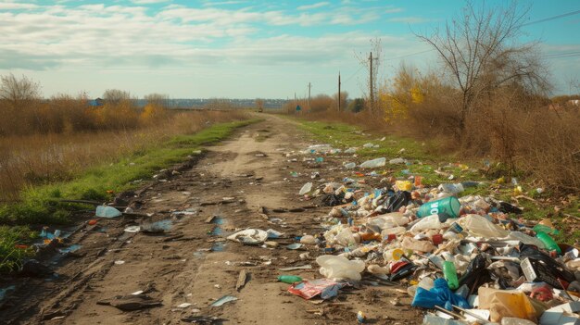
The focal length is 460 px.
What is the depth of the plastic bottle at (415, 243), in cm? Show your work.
Endpoints: (400, 242), (434, 248)
True size ≈ 36.0 cm
Apparent size = sqrt((434 - 400)^2 + (248 - 242)^2) = 35 px
Depth = focal length * true size / apparent size = 460 * 36.0 / 35 = 473.1 cm
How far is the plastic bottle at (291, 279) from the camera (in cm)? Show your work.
Endpoints: (277, 278), (302, 279)
True size ≈ 23.6 cm
Apparent size = sqrt((302 - 277)^2 + (279 - 278)^2) = 25 px
Depth = focal length * true size / apparent size = 460 * 23.6 / 25 = 434.2 cm
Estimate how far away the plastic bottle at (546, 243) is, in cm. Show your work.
Endpoints: (539, 231), (558, 254)
True size ≈ 30.4 cm
Apparent size = sqrt((558 - 539)^2 + (254 - 231)^2) = 30 px
Depth = focal length * true size / apparent size = 460 * 30.4 / 30 = 466.1 cm
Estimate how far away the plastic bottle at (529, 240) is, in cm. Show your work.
Endpoints: (509, 233), (545, 245)
True size ≈ 37.9 cm
Apparent size = sqrt((545 - 509)^2 + (245 - 233)^2) = 38 px
Depth = focal length * true size / apparent size = 460 * 37.9 / 38 = 458.8 cm
